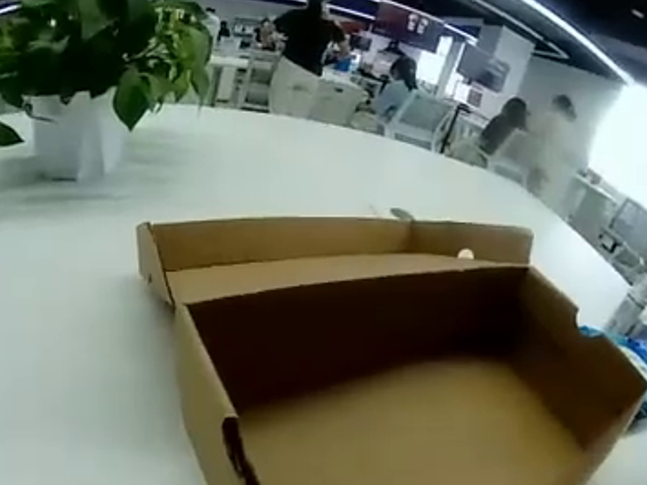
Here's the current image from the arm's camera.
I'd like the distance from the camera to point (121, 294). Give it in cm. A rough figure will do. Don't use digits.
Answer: twenty-eight centimetres
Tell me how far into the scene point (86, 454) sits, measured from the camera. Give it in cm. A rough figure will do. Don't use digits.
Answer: sixteen centimetres
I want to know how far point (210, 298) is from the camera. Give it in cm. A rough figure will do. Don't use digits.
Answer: seventeen centimetres
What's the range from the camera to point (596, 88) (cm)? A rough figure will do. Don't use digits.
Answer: three hundred ninety-three centimetres
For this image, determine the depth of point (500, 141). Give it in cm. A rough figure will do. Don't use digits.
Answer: two hundred seventy centimetres
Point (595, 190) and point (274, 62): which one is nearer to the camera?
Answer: point (274, 62)
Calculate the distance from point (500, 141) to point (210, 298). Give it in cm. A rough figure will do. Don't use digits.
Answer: three hundred two centimetres
